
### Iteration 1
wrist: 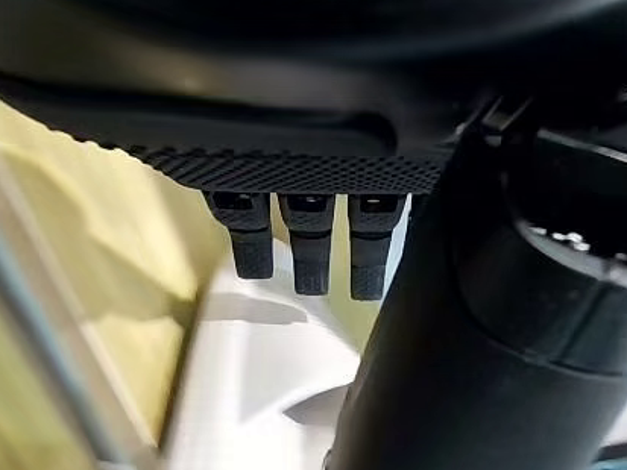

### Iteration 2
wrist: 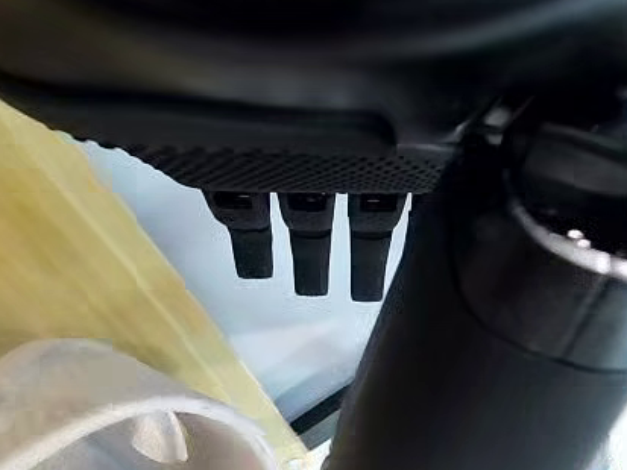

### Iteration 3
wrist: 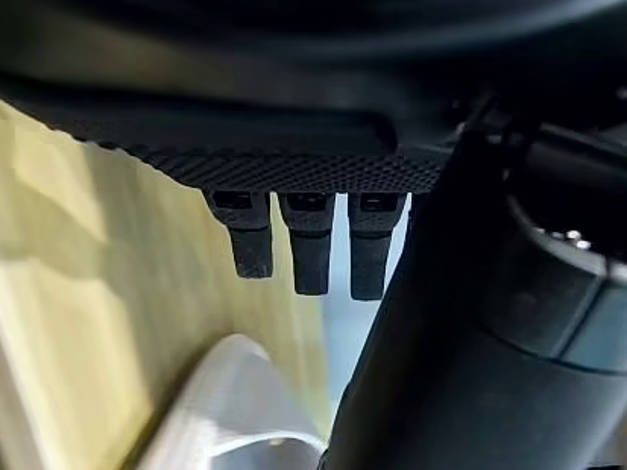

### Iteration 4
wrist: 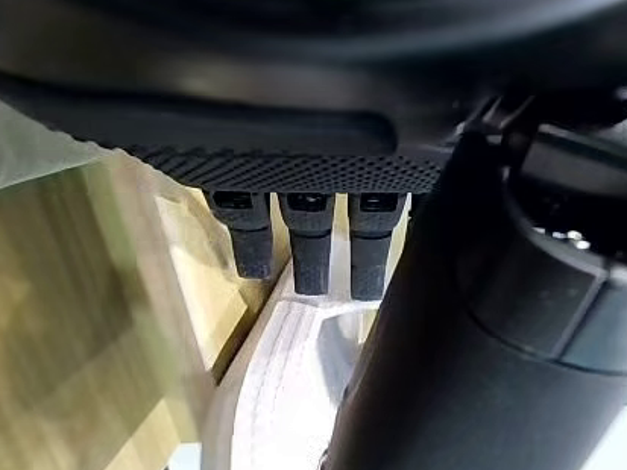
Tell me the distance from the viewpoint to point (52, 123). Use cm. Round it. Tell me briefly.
Depth: 7 cm.
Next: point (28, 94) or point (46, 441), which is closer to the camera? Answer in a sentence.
Point (28, 94) is in front.
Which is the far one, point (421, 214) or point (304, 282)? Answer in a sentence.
I'd go with point (304, 282).
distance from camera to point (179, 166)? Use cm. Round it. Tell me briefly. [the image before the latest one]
About 9 cm.
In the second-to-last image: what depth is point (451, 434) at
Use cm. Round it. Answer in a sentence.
Its depth is about 6 cm.
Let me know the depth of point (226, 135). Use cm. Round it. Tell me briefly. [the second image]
6 cm from the camera.
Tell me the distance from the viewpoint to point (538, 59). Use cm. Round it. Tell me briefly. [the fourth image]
Estimated at 5 cm.
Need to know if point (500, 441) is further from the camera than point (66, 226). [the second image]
no
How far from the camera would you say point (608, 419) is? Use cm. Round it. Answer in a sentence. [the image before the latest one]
The camera is 6 cm from point (608, 419).
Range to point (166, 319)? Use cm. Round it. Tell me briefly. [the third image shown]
Depth: 25 cm.
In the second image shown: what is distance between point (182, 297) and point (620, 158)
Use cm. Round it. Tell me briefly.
Roughly 30 cm in a straight line.
